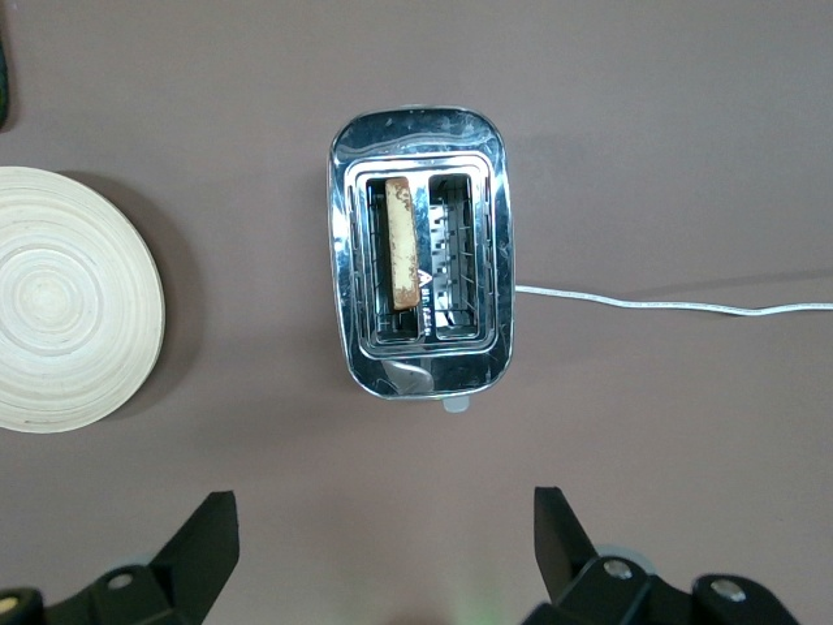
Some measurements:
In a selfie-style mirrored version of this photo, is the plate at x=82, y=302 on the left side?
(A) yes (B) no
-> (B)
Suppose you stand behind the camera facing the same way. Which shoulder, right or left, is the plate at x=82, y=302 farther from?
(A) right (B) left
-> (A)
